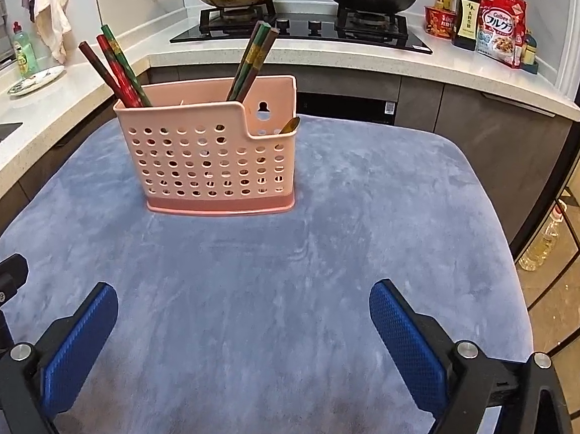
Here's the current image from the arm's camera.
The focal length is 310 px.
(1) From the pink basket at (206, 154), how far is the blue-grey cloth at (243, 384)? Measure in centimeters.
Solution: That's roughly 22 cm.
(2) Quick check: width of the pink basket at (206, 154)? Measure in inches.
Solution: Close to 7 in.
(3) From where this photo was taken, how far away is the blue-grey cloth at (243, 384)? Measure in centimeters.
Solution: 23 cm.
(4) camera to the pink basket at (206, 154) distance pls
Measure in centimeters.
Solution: I'd estimate 32 cm.
